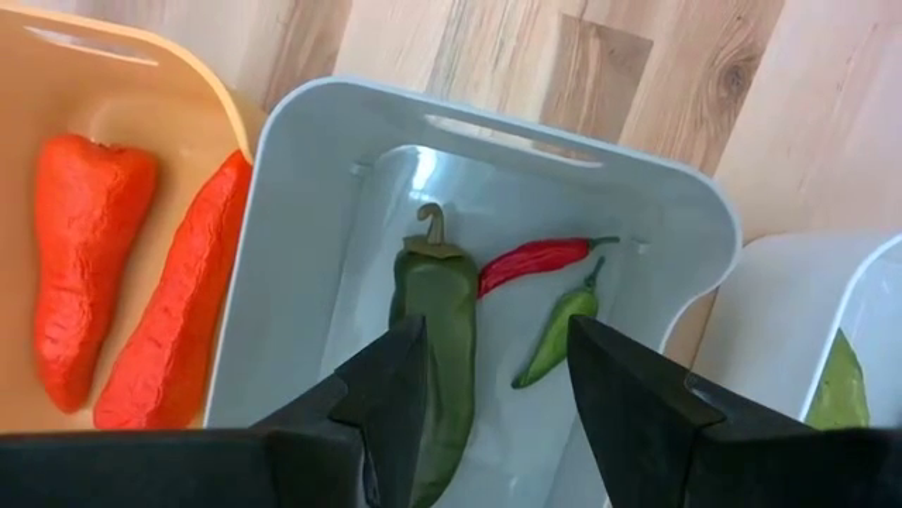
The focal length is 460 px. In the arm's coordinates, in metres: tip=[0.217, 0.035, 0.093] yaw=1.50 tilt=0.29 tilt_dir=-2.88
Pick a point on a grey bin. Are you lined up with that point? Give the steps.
Grey bin: pixel (353, 155)
Going straight down, the gripper lands at: (500, 286)
Gap right in the image ≈ -0.061 m
Gap up in the image ≈ 0.057 m
Image right, in the arm's axes = (cos(yaw), sin(yaw)) = (cos(1.50), sin(1.50)) = (0.071, 0.997)
Image up, in the arm's axes = (-sin(yaw), cos(yaw)) = (-0.997, 0.071)
Move = gap right × image right + gap up × image up = -0.061 × (0.071, 0.997) + 0.057 × (-0.997, 0.071) = (-0.061, -0.057) m
Goal = tip + move = (0.217, 0.035) + (-0.061, -0.057) = (0.156, -0.022) m
Length of the move = √((-0.061)² + (-0.057)²) = 0.083 m
Lined up (within 0.02 m)? 0.083 ≥ 0.02, so no
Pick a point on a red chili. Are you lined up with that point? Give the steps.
Red chili: pixel (536, 260)
Going straight down, the gripper lands at: (500, 286)
Gap right in the image ≈ 0.015 m
Gap up in the image ≈ 0.012 m
Image right, in the arm's axes = (cos(yaw), sin(yaw)) = (cos(1.50), sin(1.50)) = (0.071, 0.997)
Image up, in the arm's axes = (-sin(yaw), cos(yaw)) = (-0.997, 0.071)
Move = gap right × image right + gap up × image up = 0.015 × (0.071, 0.997) + 0.012 × (-0.997, 0.071) = (-0.011, 0.016) m
Goal = tip + move = (0.217, 0.035) + (-0.011, 0.016) = (0.206, 0.051) m
Length of the move = √((-0.011)² + 0.016²) = 0.019 m
Lined up (within 0.02 m)? 0.019 < 0.02, so yes
